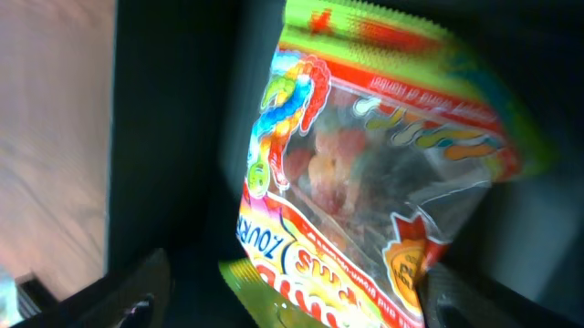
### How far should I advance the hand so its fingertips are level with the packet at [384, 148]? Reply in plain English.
Along the tool axis, the packet at [384, 148] sits beyond the tool tip by 3.0 centimetres.

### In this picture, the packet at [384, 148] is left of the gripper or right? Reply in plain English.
To grasp the packet at [384, 148], the jaws have to slide right.

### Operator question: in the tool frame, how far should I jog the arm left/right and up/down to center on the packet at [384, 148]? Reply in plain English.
The in-plane displacement from the gripper axis to the packet at [384, 148] amounts to 3.5 centimetres right and 3.0 centimetres up.

